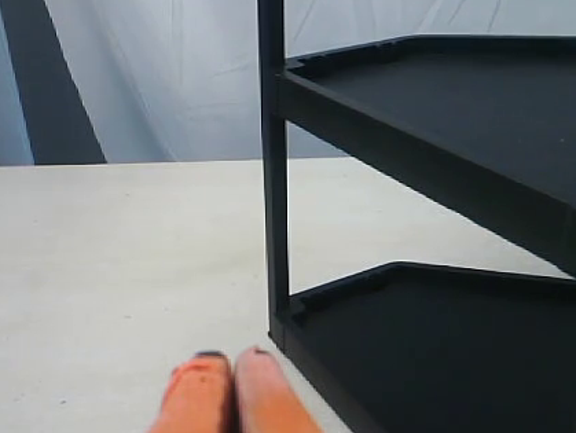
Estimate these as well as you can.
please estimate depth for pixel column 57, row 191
68.3 centimetres
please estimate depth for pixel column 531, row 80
34.2 centimetres
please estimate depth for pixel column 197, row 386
9.9 centimetres
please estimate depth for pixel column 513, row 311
46.4 centimetres
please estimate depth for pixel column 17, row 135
115.2 centimetres
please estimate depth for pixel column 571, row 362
42.0 centimetres
